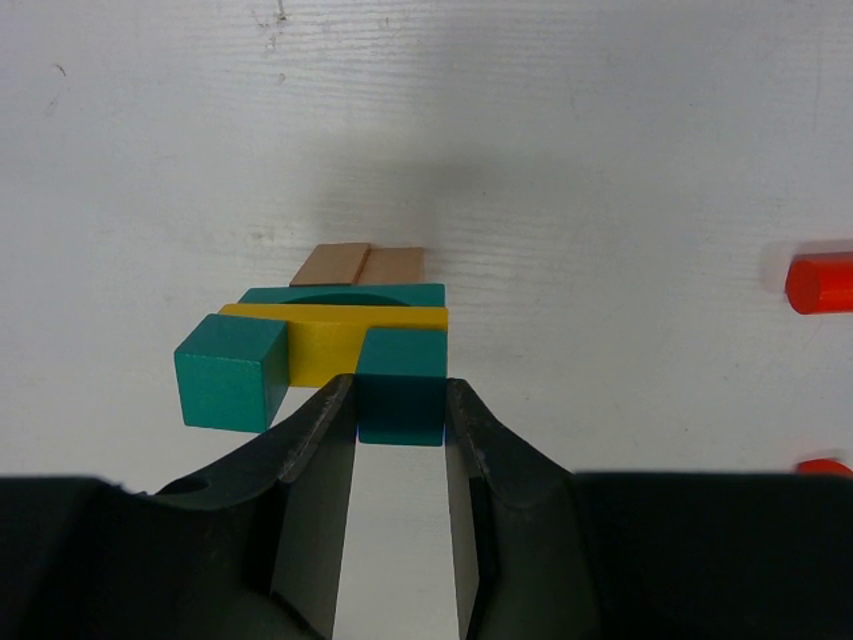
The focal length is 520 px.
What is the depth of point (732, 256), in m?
0.234
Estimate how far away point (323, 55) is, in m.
0.205
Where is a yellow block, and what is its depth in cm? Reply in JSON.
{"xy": [327, 334], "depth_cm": 16.3}
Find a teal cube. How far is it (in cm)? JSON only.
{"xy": [232, 360], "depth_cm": 14.0}
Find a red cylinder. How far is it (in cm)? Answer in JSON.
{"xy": [819, 287], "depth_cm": 21.8}
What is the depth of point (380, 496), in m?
0.310
